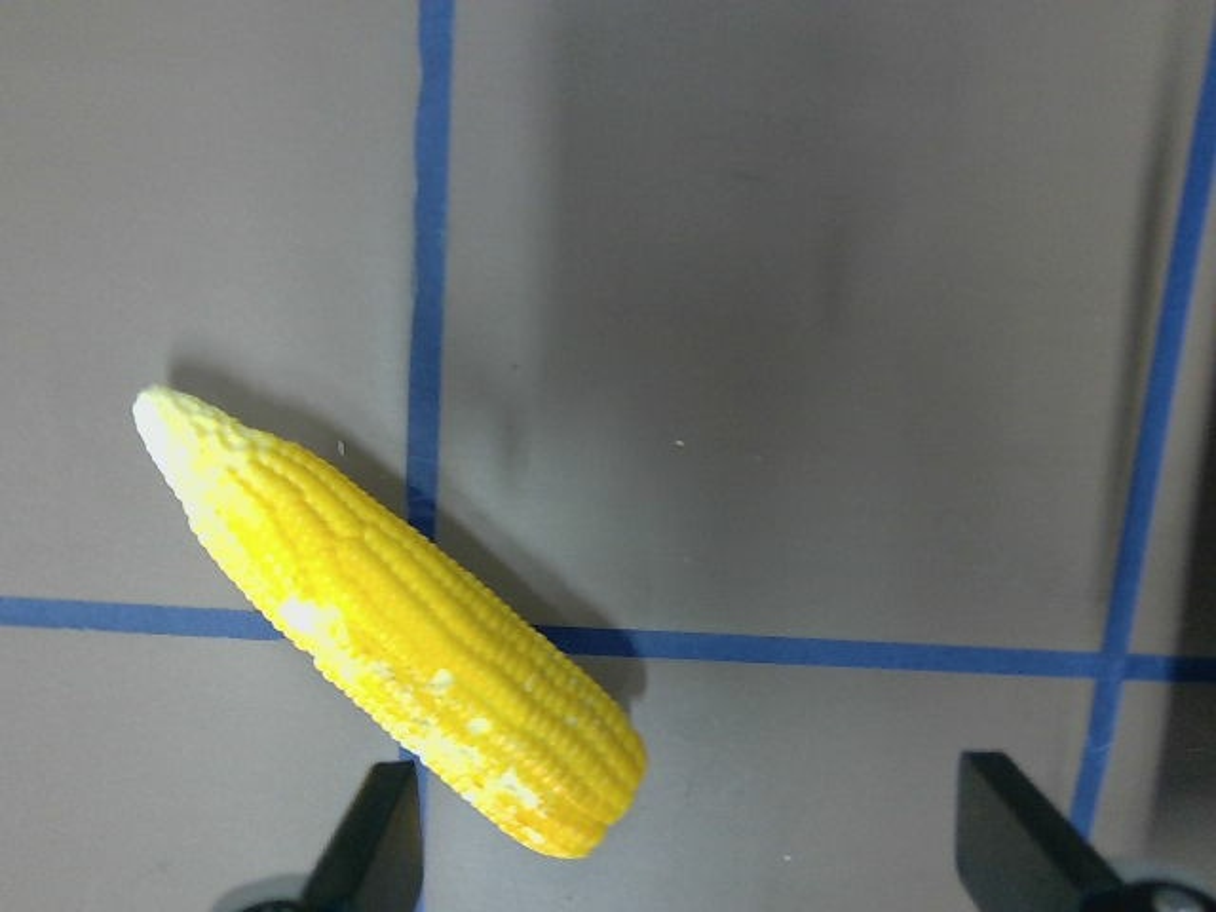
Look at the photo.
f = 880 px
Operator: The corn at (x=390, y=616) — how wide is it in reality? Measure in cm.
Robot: 4.8 cm.
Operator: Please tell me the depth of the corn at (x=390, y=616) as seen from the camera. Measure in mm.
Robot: 250 mm.
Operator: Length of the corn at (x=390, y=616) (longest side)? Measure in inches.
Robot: 7.5 in.
